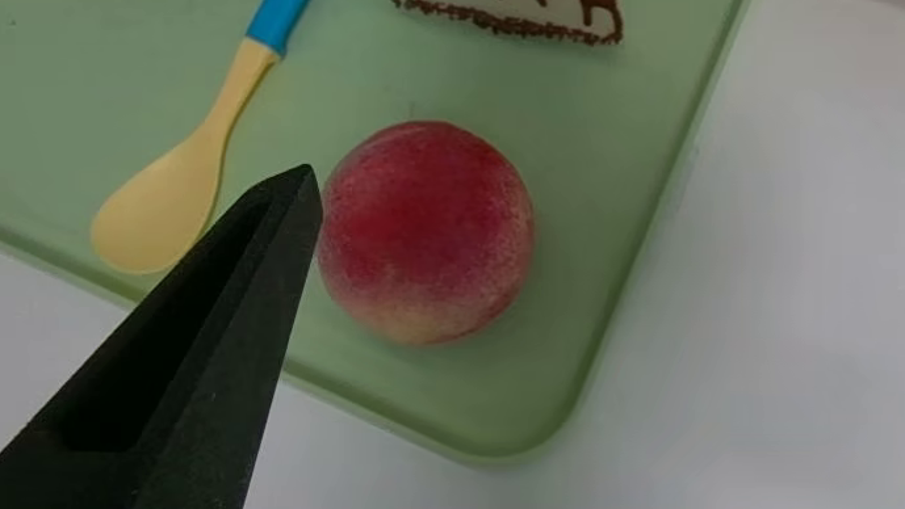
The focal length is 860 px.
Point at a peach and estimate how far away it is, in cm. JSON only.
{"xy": [424, 247], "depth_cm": 25.5}
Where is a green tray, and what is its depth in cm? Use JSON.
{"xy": [51, 76], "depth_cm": 35.7}
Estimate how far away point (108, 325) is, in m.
0.330
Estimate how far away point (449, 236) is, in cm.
25.8
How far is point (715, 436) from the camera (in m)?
0.302
